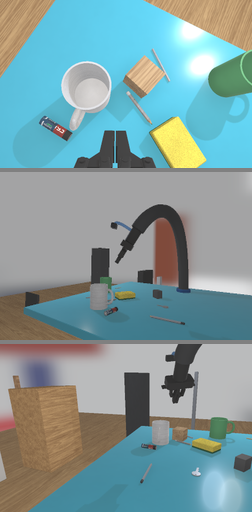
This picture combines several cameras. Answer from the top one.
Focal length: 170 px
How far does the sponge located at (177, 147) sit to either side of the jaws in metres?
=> Right 0.117 m
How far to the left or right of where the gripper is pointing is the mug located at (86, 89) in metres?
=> Left 0.062 m
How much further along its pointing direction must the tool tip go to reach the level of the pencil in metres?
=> Approx. 0.188 m
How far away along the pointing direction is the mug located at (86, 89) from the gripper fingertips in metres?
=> Approx. 0.205 m
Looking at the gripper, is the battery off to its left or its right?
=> Left
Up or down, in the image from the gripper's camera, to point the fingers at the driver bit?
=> Up
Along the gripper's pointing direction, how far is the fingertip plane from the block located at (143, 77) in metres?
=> Approx. 0.176 m
